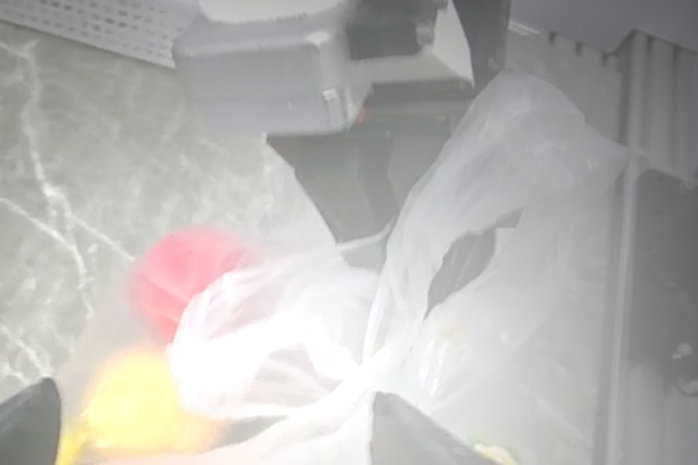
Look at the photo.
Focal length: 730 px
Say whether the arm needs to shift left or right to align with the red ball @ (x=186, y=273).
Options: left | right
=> left
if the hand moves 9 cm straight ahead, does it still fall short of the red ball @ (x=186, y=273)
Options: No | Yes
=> Yes
